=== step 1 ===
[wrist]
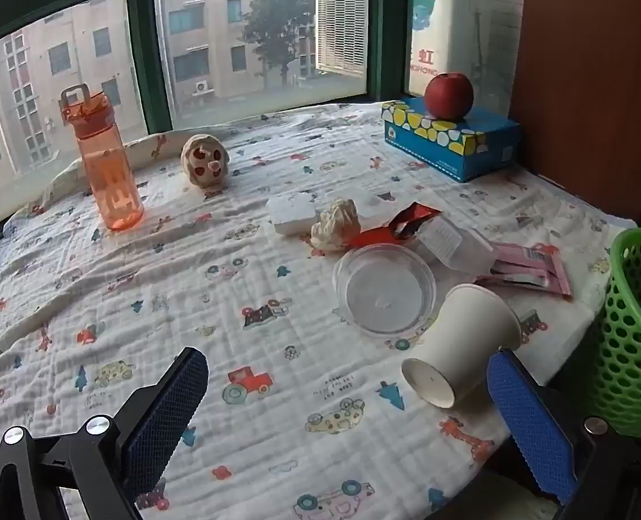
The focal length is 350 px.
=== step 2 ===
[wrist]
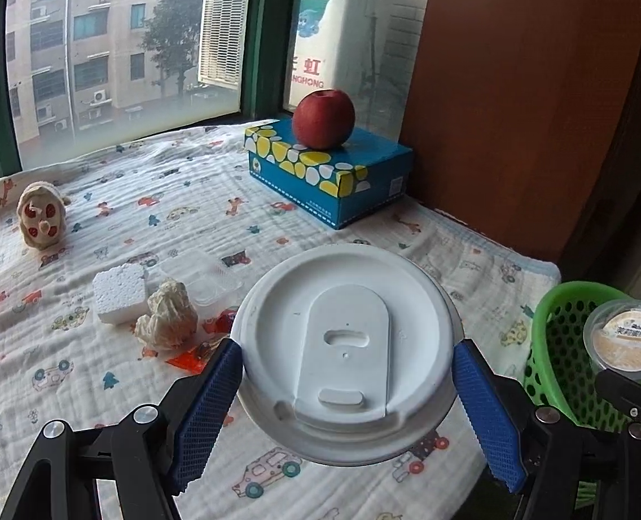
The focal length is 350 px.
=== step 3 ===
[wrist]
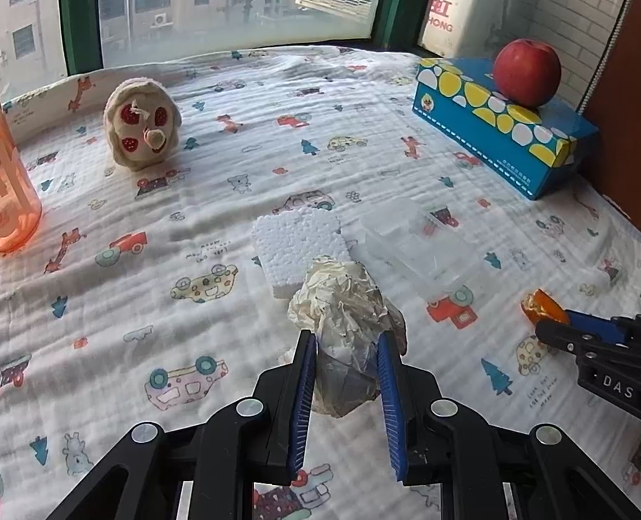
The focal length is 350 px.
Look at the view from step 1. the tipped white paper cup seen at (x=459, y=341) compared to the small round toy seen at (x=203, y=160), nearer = tipped white paper cup
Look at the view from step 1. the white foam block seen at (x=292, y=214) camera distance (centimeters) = 43.8
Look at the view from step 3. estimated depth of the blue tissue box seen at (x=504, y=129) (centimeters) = 32.9
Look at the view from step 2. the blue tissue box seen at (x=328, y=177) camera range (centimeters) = 41.9
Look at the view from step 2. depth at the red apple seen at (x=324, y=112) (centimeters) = 42.5
